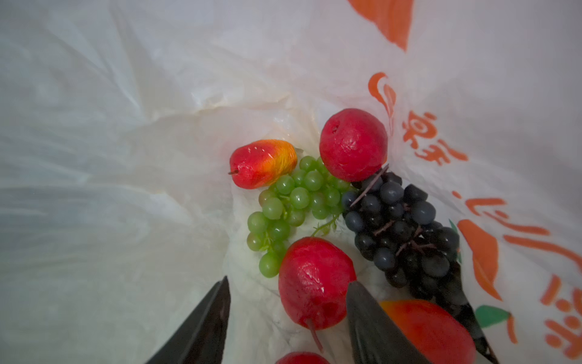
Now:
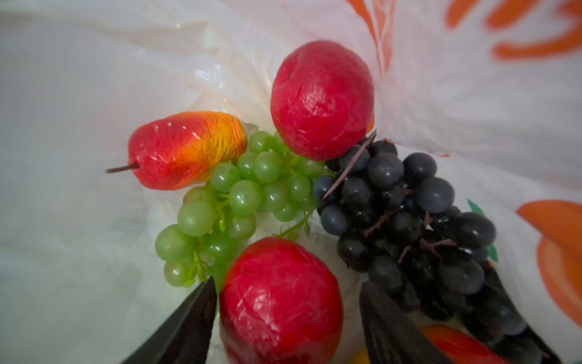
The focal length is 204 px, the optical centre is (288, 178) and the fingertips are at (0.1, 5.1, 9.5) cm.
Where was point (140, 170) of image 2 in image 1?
[238, 174]
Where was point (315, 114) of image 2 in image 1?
[350, 155]
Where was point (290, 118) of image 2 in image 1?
[334, 156]
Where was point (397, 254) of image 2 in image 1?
[395, 249]
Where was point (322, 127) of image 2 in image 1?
[353, 163]
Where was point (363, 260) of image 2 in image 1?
[371, 250]
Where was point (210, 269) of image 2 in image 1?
[274, 242]
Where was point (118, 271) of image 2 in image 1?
[219, 235]
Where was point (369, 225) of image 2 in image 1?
[377, 228]
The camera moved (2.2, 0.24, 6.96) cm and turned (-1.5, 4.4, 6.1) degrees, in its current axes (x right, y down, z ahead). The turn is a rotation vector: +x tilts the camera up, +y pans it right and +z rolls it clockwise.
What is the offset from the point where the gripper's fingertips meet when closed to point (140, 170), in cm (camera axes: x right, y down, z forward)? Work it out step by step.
Match in image 1: (238, 174)
Lens distortion: small
Corrected for the turn = (238, 174) rotated by (1.5, -4.4, -6.1) degrees = (221, 175)
Disparity in x = 221 - 140 = 81 px
Pixels from centre = 221 - 288 = -67 px
Depth = (focal length * move right - pixels from centre * move ahead) / disparity = (204 * 2.2 - (-67) * 6.96) / 81 = (448.8 - (-466.32)) / 81 = 915.12 / 81 = 11.3 cm
Right of the camera = (x - centre x) * depth / focal length = (140 - 288) * 11.3 / 204 = -8.2 cm
Down from the camera = (y - centre y) * depth / focal length = (170 - 178) * 11.3 / 204 = -0.4 cm
From the fingertips = (right, down, depth) - fingertips = (-8.2, -0.4, 11.3) - (0.1, 5.1, 9.5) = (-8.3, -5.5, 1.8) cm
Would the fingertips close on that exact spot? no
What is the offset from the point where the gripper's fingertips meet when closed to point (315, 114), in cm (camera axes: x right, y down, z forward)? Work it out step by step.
Match in image 1: (350, 155)
Lens distortion: small, but non-square pixels can throw off triangulation
Depth: about 9.8 cm
Right of the camera: about 1.3 cm
Down from the camera: about -2.8 cm
From the fingertips = (right, down, depth) - fingertips = (1.3, -2.8, 9.8) - (0.1, 5.1, 9.5) = (1.2, -7.9, 0.3) cm
Would the fingertips close on that exact spot? no
